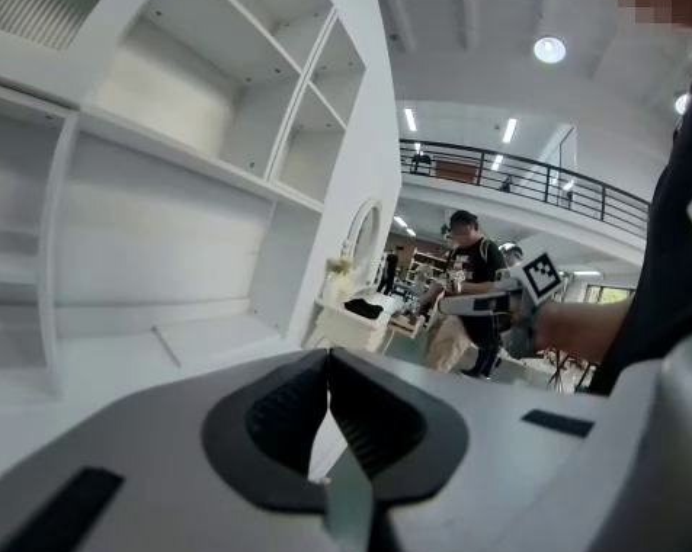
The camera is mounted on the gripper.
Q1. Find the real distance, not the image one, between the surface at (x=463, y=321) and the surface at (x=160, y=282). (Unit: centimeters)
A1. About 76.0 centimeters

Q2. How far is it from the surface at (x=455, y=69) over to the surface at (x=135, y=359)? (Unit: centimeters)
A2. About 617.3 centimeters

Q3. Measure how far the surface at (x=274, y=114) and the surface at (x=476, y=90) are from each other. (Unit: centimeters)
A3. About 553.4 centimeters

